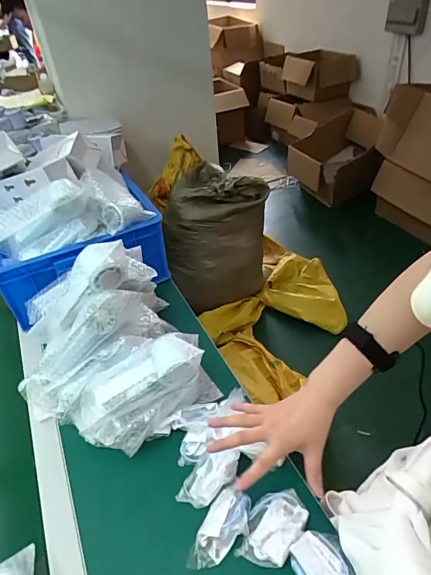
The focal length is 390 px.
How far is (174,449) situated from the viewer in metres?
0.592

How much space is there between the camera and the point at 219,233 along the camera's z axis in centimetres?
164.9

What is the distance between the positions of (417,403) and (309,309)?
0.580 meters

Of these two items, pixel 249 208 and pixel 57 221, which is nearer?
pixel 57 221

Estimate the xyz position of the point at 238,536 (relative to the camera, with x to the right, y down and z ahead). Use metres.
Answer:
(0.029, 0.312, 0.491)

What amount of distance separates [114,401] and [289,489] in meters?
0.273

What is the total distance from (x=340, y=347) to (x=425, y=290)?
0.162m

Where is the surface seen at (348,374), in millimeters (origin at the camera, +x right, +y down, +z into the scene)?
(157, 103, 462)

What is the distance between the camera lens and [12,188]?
0.862 metres

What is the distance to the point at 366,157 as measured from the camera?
7.087 ft

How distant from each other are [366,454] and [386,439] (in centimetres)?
8.6

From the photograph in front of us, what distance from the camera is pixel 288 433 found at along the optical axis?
467mm

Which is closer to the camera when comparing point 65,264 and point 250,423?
point 250,423

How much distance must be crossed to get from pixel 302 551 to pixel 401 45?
2.790 m

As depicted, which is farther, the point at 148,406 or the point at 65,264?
the point at 65,264

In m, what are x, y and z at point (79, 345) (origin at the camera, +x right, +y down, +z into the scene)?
(-0.205, 0.087, 0.594)

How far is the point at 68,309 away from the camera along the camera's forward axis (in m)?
0.617

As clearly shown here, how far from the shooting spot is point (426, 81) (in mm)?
2006

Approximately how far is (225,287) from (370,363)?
53.12 inches

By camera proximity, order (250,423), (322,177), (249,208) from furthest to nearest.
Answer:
(322,177) > (249,208) > (250,423)

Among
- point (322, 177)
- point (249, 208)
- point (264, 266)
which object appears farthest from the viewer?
point (322, 177)

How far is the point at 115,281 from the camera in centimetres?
63.4

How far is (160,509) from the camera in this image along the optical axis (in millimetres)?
531
